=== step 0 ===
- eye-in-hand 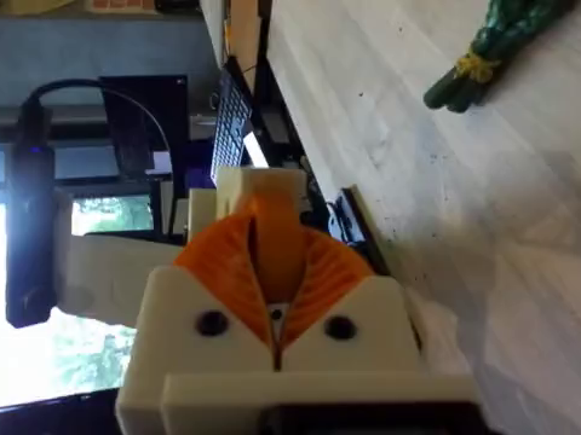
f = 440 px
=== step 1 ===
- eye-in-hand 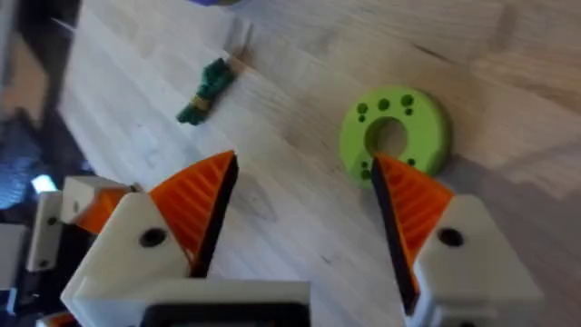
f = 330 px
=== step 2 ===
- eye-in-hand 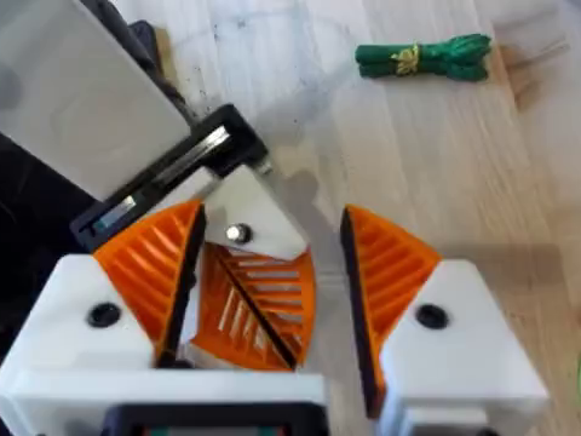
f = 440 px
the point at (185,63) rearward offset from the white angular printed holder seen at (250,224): 20.8 cm
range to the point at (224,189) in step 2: 21.3 cm
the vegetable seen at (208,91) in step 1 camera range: 42.7 cm
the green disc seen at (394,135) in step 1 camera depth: 29.0 cm
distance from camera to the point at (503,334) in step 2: 12.1 cm
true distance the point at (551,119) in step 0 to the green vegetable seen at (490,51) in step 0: 5.2 cm
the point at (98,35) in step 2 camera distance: 15.2 cm
